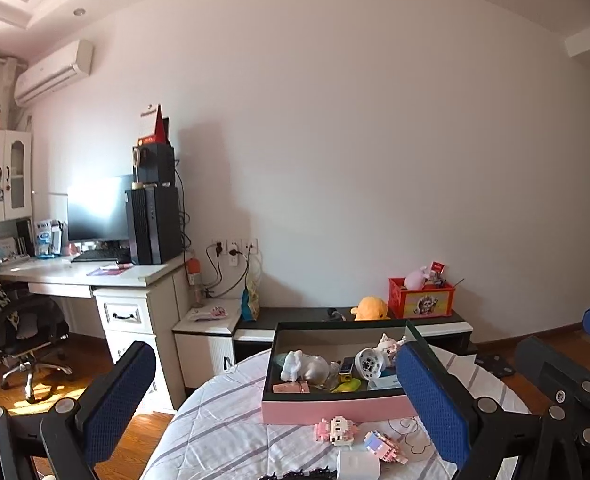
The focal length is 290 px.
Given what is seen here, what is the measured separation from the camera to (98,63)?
4.671 ft

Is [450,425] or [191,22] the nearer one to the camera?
[450,425]

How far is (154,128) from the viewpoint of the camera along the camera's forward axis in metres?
1.23

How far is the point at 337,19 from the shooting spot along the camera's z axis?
137.7 cm

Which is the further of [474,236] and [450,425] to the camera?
[474,236]

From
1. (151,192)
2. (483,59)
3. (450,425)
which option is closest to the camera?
(450,425)

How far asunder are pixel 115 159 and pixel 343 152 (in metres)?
1.37

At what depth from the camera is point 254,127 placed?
58.28 inches

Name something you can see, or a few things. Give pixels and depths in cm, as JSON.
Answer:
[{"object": "striped quilt", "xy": [233, 444], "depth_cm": 30.2}, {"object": "white desk", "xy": [116, 275], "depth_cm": 107.5}, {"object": "small white box", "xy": [358, 466], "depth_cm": 24.9}, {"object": "white figurine", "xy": [302, 367], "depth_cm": 39.3}]

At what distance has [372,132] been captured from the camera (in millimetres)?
1472

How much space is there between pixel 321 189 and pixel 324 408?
1.27 metres

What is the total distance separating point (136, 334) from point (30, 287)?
757 millimetres

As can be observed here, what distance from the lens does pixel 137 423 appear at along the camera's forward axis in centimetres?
104.2

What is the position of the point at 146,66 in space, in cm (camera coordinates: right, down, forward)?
(-91.6, -113.5, 143.3)

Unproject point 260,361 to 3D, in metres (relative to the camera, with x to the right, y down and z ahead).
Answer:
(-0.065, 0.232, 0.520)

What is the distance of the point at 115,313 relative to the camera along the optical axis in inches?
41.57

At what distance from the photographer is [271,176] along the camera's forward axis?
1511 millimetres

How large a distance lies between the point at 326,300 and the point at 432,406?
154.0cm
